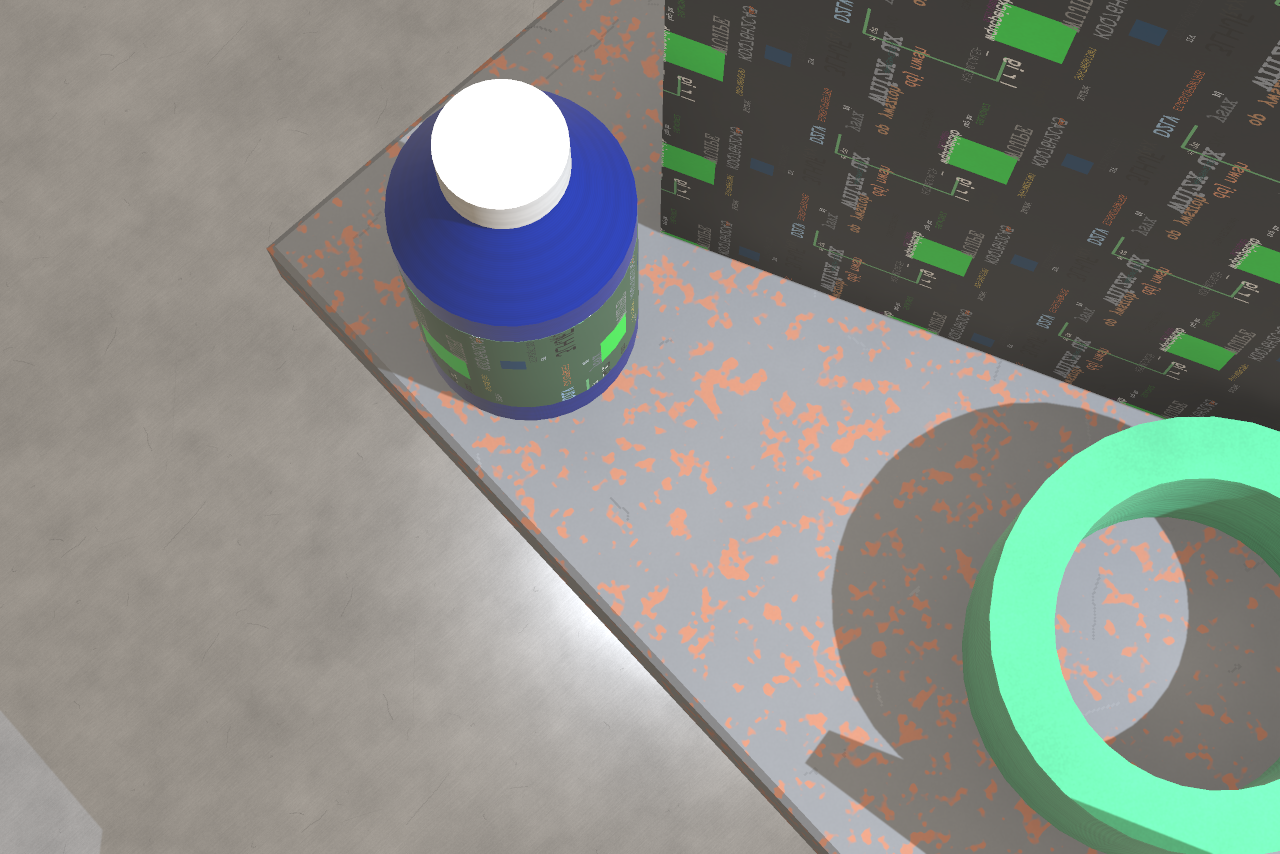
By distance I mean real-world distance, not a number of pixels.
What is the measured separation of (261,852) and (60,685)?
149mm

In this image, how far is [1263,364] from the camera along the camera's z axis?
528mm

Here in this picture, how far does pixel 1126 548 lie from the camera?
0.59 metres

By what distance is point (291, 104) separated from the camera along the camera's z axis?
52.01 inches

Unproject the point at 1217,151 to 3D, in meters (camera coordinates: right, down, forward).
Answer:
(0.113, -0.054, 0.430)

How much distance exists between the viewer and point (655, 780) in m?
1.23

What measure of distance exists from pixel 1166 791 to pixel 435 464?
78.6 cm

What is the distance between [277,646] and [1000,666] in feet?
2.53

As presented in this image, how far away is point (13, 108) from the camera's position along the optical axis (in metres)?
1.32

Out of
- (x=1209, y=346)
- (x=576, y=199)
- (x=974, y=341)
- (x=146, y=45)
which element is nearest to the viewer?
(x=576, y=199)

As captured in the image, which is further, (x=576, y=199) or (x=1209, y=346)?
(x=1209, y=346)

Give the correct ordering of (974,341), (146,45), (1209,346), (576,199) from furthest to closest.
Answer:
(146,45) → (974,341) → (1209,346) → (576,199)

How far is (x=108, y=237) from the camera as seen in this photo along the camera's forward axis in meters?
1.30

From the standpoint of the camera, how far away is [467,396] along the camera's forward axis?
59.0 centimetres

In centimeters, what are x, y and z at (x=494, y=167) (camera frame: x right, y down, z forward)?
(-3.1, -5.6, 47.5)

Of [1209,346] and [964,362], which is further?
[964,362]

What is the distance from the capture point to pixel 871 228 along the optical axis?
1.779 ft

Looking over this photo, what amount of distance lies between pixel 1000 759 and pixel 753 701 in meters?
0.07

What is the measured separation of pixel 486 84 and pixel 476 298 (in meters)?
0.05

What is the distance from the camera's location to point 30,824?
4.004 feet

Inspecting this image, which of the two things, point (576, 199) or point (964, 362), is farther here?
point (964, 362)

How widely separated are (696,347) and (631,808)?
664 mm

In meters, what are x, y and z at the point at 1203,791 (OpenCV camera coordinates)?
(0.134, 0.087, 0.524)
